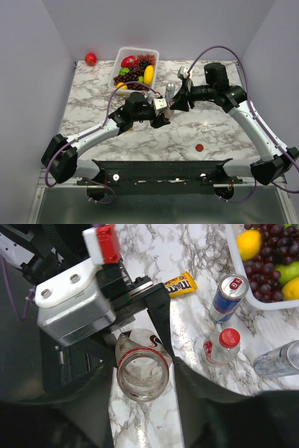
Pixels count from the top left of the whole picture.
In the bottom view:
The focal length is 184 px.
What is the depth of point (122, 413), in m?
0.426
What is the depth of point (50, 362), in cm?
48.9
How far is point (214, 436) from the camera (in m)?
0.061
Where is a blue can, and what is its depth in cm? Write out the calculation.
Location: (227, 294)
Edges: (215, 294), (240, 302)
Apparent span = sqrt((240 - 215)^2 + (302 - 294)^2) = 26 px
Real span: about 4.6 cm
Distance = focal length * real span / apparent span = 184 * 4.6 / 26 = 32.6 cm
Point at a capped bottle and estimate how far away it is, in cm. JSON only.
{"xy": [222, 346], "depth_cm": 30.1}
